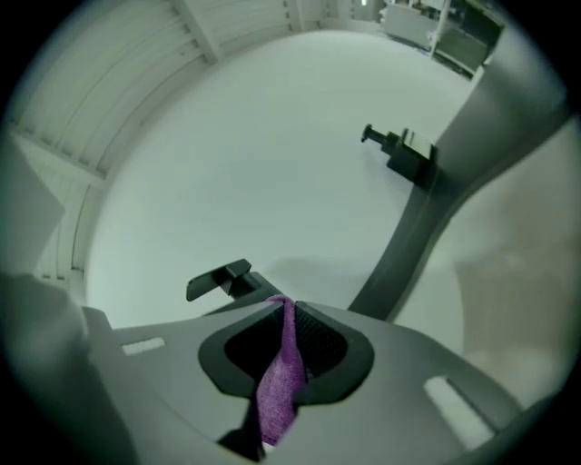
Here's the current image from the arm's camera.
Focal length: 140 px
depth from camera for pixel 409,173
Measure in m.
0.214 meters
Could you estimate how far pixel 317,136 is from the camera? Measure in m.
0.280 meters
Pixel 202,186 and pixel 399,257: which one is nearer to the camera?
Pixel 399,257
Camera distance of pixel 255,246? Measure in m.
0.251 meters
